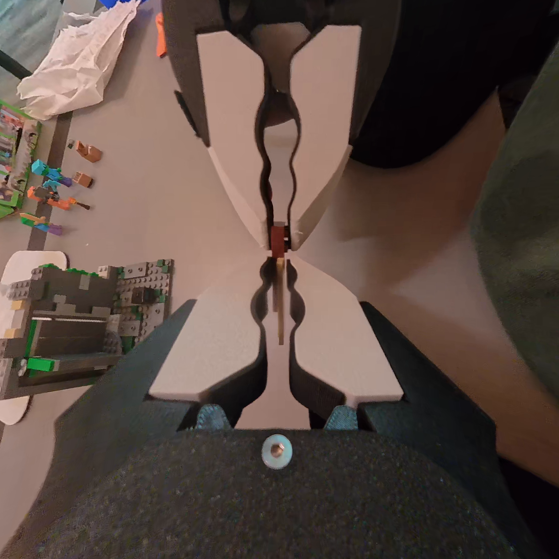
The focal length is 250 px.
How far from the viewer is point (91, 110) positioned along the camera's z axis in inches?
16.44

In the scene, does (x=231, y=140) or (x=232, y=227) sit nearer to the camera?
(x=231, y=140)

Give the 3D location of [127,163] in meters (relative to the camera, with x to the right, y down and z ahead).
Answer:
(-0.210, -0.159, 0.347)

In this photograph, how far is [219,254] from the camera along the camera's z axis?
253 millimetres

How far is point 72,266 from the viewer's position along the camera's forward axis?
34.5 centimetres

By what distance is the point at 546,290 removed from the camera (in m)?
0.118

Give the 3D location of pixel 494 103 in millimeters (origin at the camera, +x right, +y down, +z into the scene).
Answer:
(157, -129, 183)

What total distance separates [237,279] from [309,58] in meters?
0.093

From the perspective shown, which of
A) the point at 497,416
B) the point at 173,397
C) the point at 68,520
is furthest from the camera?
the point at 497,416

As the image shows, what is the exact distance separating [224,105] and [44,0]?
4.839 m

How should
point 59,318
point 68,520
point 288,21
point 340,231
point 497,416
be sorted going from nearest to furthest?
point 68,520 < point 288,21 < point 497,416 < point 340,231 < point 59,318

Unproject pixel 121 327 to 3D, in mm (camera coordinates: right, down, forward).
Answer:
(-171, 52, 274)

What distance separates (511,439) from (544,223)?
12.1 cm

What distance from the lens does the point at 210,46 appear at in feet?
0.334

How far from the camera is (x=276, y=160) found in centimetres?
25.0

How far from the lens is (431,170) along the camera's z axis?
0.626 feet

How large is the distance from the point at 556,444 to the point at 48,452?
1.476ft

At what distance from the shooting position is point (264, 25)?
0.111 meters

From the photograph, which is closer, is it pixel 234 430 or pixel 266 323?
pixel 234 430

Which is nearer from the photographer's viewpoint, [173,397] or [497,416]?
[173,397]

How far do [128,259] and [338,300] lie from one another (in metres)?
0.294

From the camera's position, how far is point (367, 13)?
0.308 feet

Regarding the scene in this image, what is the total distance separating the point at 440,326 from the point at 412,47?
21.5cm
